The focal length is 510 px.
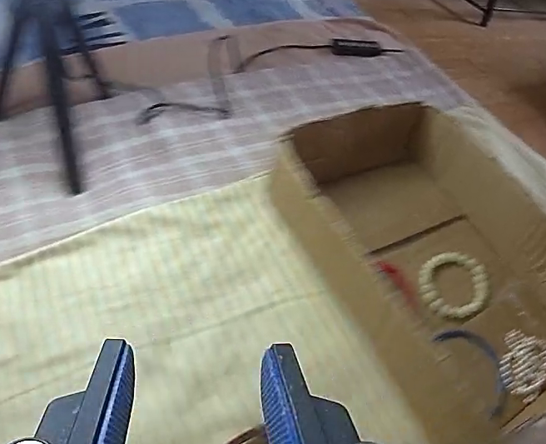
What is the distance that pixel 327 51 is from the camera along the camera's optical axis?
0.61 m

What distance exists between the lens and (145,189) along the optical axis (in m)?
0.40

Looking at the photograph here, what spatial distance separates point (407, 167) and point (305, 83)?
16.0 cm

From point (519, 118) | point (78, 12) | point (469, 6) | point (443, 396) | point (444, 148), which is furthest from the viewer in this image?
point (469, 6)

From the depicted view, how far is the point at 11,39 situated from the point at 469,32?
1674mm

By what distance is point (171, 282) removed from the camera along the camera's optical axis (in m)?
0.34

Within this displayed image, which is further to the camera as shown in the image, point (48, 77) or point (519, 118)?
point (519, 118)

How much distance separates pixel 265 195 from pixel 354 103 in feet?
0.62

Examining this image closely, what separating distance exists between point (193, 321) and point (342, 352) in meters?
0.10

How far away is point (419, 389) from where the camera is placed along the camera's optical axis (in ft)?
0.94

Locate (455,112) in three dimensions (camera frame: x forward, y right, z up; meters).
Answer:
(0.552, 0.211, 0.123)

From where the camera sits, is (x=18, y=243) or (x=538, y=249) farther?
(x=538, y=249)

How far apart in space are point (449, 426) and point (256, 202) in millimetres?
222

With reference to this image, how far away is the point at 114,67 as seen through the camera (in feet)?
1.69

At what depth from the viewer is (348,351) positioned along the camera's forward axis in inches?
12.84

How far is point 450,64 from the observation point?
1426mm

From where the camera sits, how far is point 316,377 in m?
0.31

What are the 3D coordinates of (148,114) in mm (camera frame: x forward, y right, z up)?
(465, -115, 102)

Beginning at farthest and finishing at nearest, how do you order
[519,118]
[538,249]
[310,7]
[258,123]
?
1. [519,118]
2. [310,7]
3. [258,123]
4. [538,249]

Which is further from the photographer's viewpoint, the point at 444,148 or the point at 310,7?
the point at 310,7

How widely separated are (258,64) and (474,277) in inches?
13.04

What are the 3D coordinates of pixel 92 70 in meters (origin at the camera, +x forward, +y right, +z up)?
(0.442, -0.164, 0.142)

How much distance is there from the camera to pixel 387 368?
0.32 m
